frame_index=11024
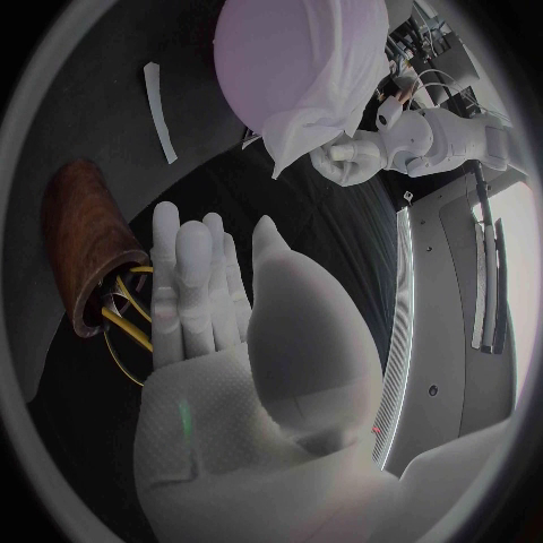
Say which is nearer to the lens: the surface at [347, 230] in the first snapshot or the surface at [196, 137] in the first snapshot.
The surface at [196, 137] in the first snapshot.

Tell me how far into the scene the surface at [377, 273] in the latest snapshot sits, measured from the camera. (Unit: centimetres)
117.0 centimetres.

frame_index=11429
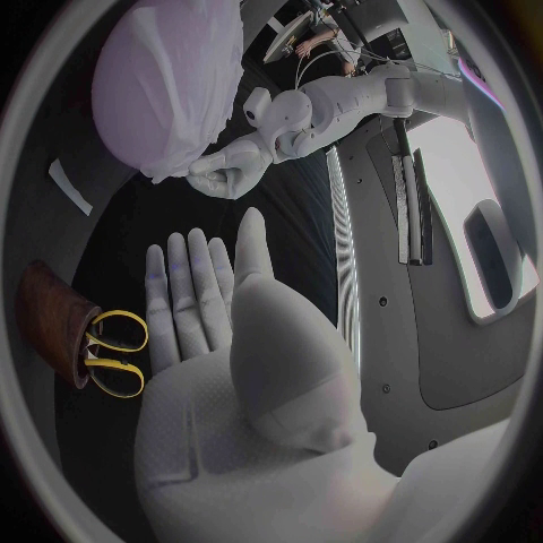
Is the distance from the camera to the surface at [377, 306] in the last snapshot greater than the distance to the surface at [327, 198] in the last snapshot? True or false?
False.

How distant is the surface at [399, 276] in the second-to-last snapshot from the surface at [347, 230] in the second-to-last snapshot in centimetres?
104.9 centimetres.

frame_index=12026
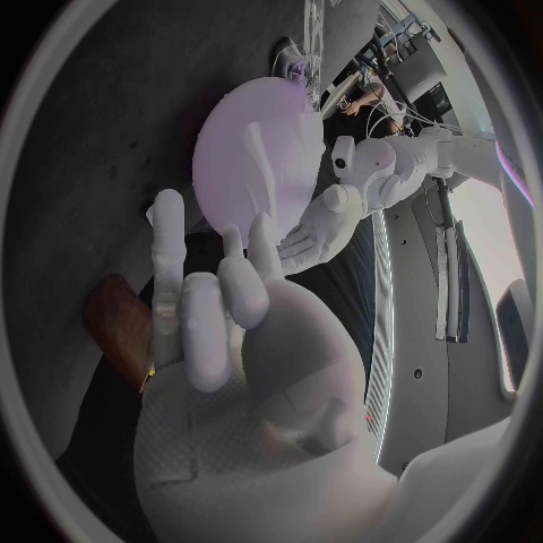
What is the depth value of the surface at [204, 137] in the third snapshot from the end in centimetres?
19.8 centimetres.

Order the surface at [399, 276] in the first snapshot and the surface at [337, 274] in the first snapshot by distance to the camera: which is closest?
The surface at [337, 274] in the first snapshot.

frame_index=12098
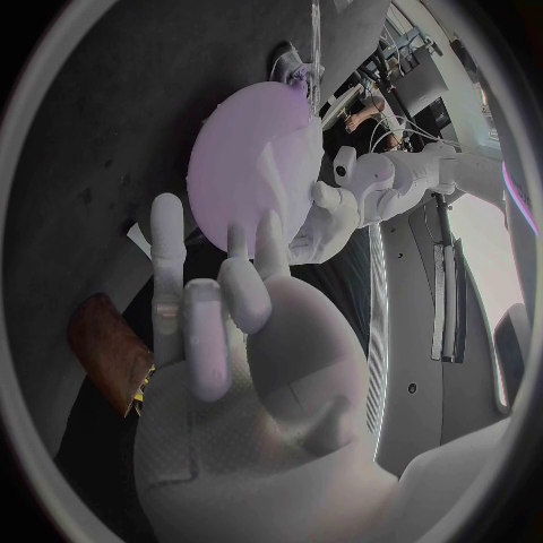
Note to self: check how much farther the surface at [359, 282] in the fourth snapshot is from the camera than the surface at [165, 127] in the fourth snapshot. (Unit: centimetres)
140.6 centimetres.

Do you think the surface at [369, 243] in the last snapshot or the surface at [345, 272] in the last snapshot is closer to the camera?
The surface at [345, 272] in the last snapshot.

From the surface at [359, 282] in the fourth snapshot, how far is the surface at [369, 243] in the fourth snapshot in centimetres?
100.4 centimetres.

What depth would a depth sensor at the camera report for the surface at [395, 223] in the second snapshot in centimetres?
116.2 centimetres.

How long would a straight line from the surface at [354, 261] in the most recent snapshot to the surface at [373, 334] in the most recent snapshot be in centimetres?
67.8 centimetres.

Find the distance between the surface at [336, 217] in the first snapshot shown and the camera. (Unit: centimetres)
102.5 centimetres.

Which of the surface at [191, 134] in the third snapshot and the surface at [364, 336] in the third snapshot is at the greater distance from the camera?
The surface at [364, 336] in the third snapshot.

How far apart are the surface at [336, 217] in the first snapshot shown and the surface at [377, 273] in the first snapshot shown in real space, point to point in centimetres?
60.6 centimetres.

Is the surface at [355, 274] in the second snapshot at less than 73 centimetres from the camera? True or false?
False.

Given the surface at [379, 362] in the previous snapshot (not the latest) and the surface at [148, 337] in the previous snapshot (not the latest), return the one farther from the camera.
The surface at [379, 362] in the previous snapshot (not the latest).

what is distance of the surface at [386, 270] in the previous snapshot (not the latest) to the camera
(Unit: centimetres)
156.9 centimetres.

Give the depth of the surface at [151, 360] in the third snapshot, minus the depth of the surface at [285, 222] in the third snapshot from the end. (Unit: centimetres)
-99.0 centimetres.

